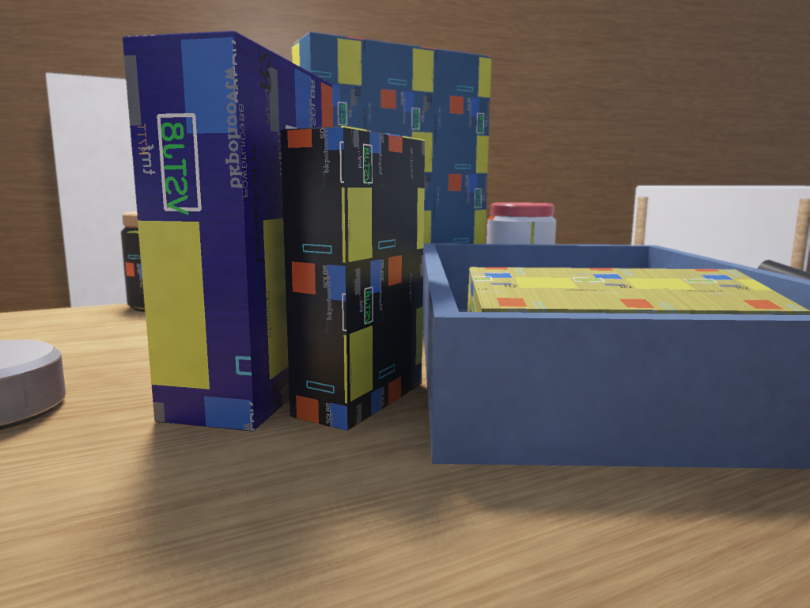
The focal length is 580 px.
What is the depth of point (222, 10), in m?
3.09
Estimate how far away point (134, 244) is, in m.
0.61
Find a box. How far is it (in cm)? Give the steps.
Location: (214, 218)
Endpoints: (224, 31), (257, 428)
Size in pixels = √((257 - 224)² + (428 - 31)²) = 398 px
Actual size ≈ 20.9 cm
Depth = focal length × actual size / size in pixels = 580 × 20.9 / 398 = 30.5 cm
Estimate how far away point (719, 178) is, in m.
3.87
